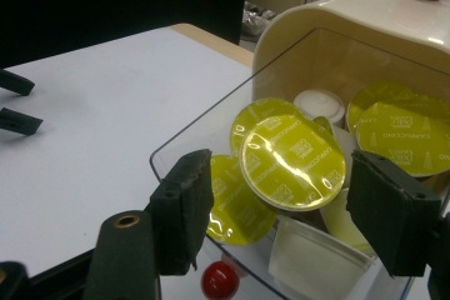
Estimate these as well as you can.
The yellow-green foil-topped coffee capsule @ <291, 159> width? Roughly is fine. -> From the image, the width of the yellow-green foil-topped coffee capsule @ <291, 159> is estimated at 51 millimetres.
